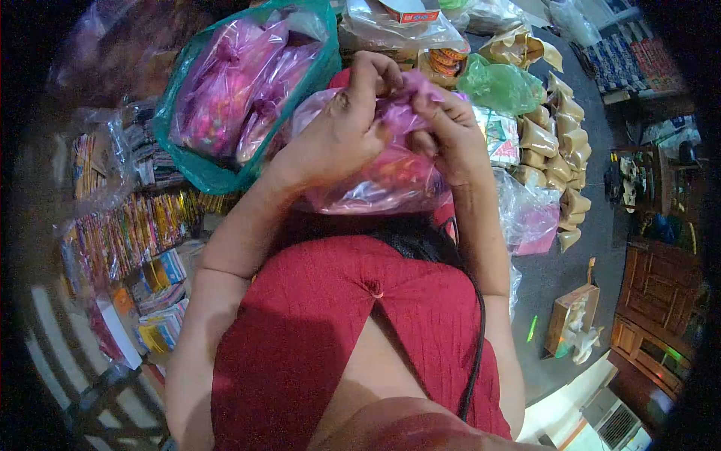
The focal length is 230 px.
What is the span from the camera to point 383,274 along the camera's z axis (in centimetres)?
20.8

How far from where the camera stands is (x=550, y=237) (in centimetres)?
77.8

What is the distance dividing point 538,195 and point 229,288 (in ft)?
3.123

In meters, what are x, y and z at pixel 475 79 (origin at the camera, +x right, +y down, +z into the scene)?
(0.387, -0.529, 0.603)

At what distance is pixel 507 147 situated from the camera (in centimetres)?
67.4

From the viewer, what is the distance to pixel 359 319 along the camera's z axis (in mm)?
168

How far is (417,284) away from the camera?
0.683 ft

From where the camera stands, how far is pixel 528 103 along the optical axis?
60.0 centimetres

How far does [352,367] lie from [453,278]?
5.71 inches

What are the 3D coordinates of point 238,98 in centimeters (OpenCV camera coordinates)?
(-16.3, -17.5, 23.3)

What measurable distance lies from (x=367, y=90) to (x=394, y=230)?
22.3cm

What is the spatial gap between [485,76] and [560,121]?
394 mm

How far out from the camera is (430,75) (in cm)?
64.0

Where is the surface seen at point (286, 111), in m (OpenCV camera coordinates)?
(-0.097, -0.151, 0.250)

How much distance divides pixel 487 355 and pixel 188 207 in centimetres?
74.6

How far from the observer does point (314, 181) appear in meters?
0.182

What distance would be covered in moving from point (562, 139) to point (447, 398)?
3.217 feet

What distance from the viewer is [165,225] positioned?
0.422 m
